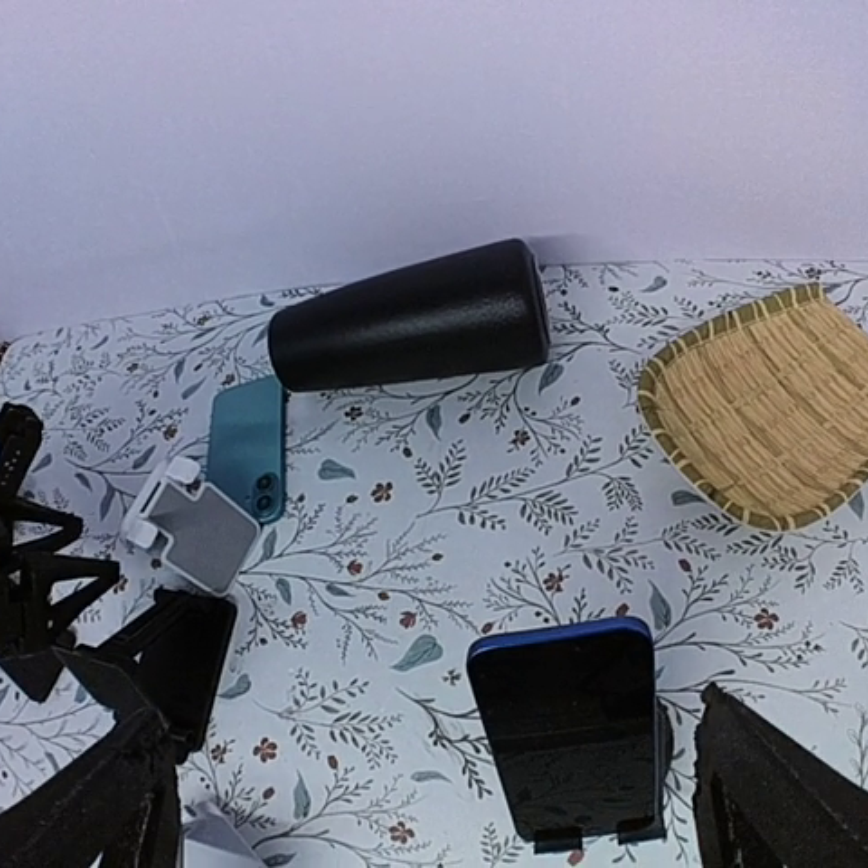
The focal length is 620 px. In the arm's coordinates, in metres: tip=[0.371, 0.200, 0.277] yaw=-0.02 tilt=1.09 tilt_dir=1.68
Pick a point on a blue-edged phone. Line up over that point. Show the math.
Blue-edged phone: pixel (563, 695)
Going straight down, the gripper lands at: (536, 790)
Error right in the image ≈ 0.017 m
Error up in the image ≈ 0.034 m
Image right, in the arm's axes = (cos(yaw), sin(yaw)) = (cos(-0.02), sin(-0.02)) = (1.000, -0.020)
Image up, in the arm's axes = (-sin(yaw), cos(yaw)) = (0.020, 1.000)
Move = error right · image right + error up · image up = 0.017 · (1.000, -0.020) + 0.034 · (0.020, 1.000) = (0.018, 0.034) m
Target = tip + move = (0.371, 0.200) + (0.018, 0.034) = (0.389, 0.234) m
Length of the move = √(0.018² + 0.034²) = 0.038 m
Lined up before moving (within 0.02 m)? 0.038 ≥ 0.02, so no
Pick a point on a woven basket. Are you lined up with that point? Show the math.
Woven basket: pixel (776, 405)
Going straight down, the gripper lands at: (536, 790)
Error right in the image ≈ 0.195 m
Error up in the image ≈ 0.233 m
Image right, in the arm's axes = (cos(yaw), sin(yaw)) = (cos(-0.02), sin(-0.02)) = (1.000, -0.020)
Image up, in the arm's axes = (-sin(yaw), cos(yaw)) = (0.020, 1.000)
Move = error right · image right + error up · image up = 0.195 · (1.000, -0.020) + 0.233 · (0.020, 1.000) = (0.200, 0.229) m
Target = tip + move = (0.371, 0.200) + (0.200, 0.229) = (0.571, 0.429) m
Length of the move = √(0.200² + 0.229²) = 0.304 m
Lined up (within 0.02 m)? 0.304 ≥ 0.02, so no
